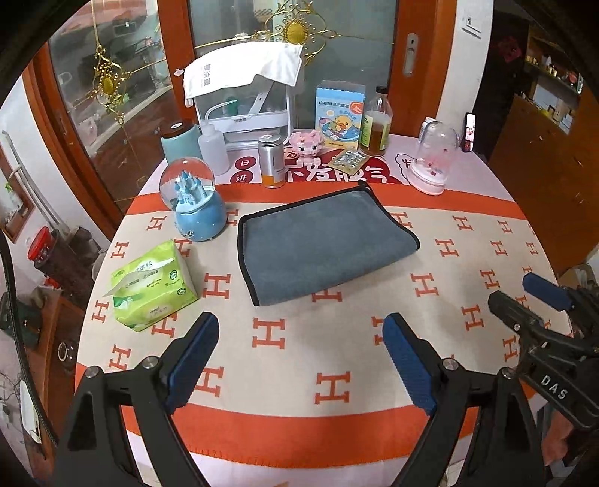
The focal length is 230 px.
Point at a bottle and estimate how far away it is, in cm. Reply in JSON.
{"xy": [379, 114], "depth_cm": 47.3}
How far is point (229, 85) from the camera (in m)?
0.404
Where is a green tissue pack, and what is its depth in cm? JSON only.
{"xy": [150, 288], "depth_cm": 28.4}
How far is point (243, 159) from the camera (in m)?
0.568
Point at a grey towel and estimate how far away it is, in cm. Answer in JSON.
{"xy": [300, 249], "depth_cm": 37.9}
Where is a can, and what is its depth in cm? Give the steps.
Pixel: (271, 156)
Opposite edges: (259, 162), (284, 159)
Span in pixels = sqrt((284 - 259)**2 + (162 - 159)**2) = 25 px
Real span ~ 5.0 cm
Depth = focal length * real span / span in pixels = 230 * 5.0 / 25 = 46.0 cm
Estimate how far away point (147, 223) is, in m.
0.443
